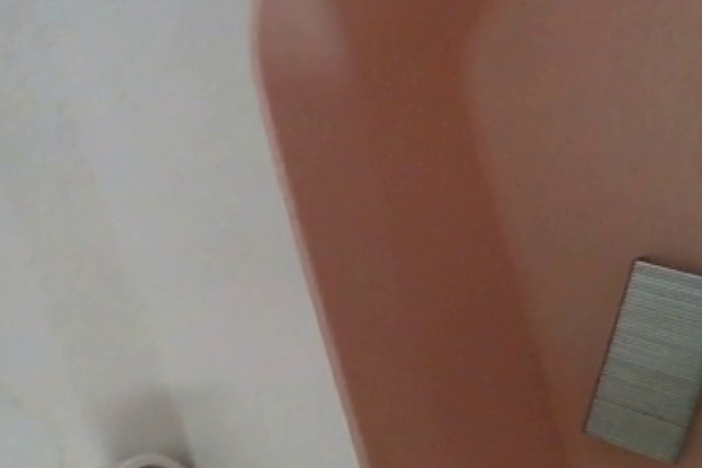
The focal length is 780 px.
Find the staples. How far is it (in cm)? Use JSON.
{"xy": [661, 356], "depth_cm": 10.3}
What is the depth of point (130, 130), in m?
0.158
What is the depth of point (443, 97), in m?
0.109
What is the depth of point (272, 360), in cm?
14.6
